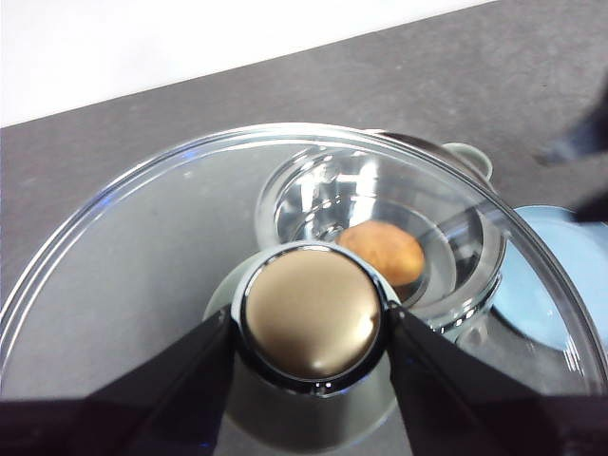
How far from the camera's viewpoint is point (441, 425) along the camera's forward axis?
8.8 cm

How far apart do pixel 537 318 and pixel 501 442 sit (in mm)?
476

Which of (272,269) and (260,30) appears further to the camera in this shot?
(260,30)

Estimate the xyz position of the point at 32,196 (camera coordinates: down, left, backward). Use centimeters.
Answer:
(-4.8, 40.9, -63.7)

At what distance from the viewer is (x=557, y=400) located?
0.185ft

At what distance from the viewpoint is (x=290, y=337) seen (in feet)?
0.353

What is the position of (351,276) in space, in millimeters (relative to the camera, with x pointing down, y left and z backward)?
(13, -11, -117)

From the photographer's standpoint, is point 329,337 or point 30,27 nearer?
point 329,337

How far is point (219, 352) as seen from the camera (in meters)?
0.106

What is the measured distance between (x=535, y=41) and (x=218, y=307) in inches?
36.84

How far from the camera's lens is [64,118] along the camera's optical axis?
2.460 ft

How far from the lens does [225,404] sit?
4.53 inches

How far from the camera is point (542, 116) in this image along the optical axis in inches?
27.93

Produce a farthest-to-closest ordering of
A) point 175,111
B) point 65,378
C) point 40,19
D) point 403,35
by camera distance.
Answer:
point 403,35, point 175,111, point 40,19, point 65,378

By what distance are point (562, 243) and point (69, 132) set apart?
76.4 cm

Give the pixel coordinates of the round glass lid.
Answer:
(142, 247)

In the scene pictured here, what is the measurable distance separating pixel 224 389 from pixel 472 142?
652 millimetres

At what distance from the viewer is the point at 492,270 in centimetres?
37.5
